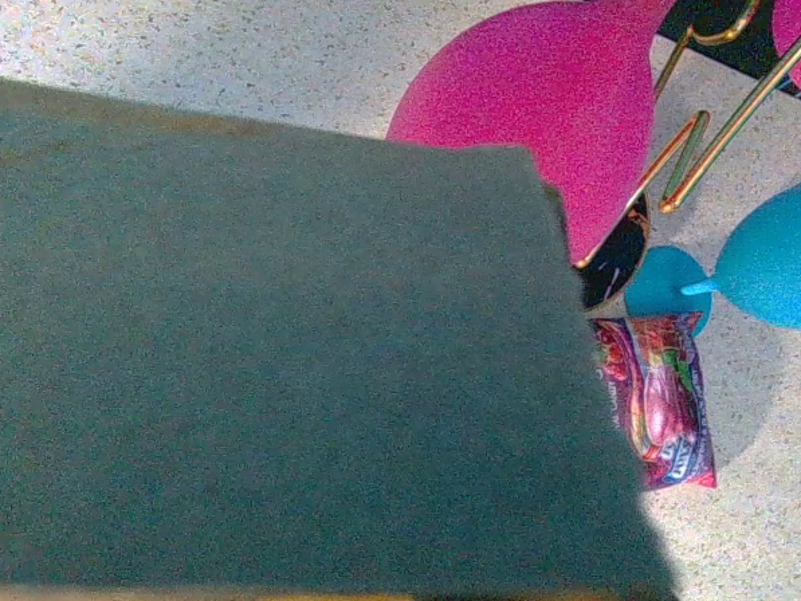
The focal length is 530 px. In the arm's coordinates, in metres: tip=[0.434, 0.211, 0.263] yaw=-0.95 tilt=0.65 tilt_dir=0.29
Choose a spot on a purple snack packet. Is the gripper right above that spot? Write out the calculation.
Purple snack packet: at (658, 403)
Where the gripper would land: (344, 441)
Offset right in the picture ≈ 0.199 m
Offset up in the picture ≈ 0.021 m
Picture right, in the arm's axes = (cos(yaw), sin(yaw)) = (cos(-0.95), sin(-0.95)) = (0.582, -0.813)
Picture up, in the arm's axes = (-sin(yaw), cos(yaw)) = (0.813, 0.582)
Move = offset right × picture right + offset up × picture up = 0.199 × (0.582, -0.813) + 0.021 × (0.813, 0.582) = (0.133, -0.150) m
New position = tip + move = (0.434, 0.211) + (0.133, -0.150) = (0.567, 0.061) m
Length of the move = √(0.133² + (-0.150)²) = 0.200 m
Lined up (within 0.02 m)? 0.200 ≥ 0.02, so no
